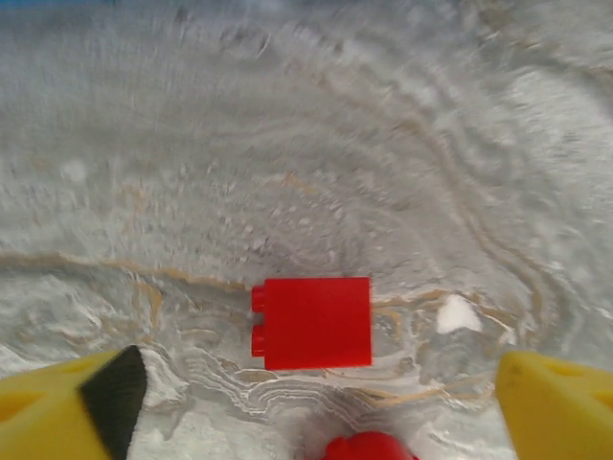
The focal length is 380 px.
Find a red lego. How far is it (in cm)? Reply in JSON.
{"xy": [316, 328], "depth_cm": 13.2}
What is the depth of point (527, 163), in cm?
18.5
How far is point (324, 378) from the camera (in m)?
0.162
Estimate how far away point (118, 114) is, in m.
0.162
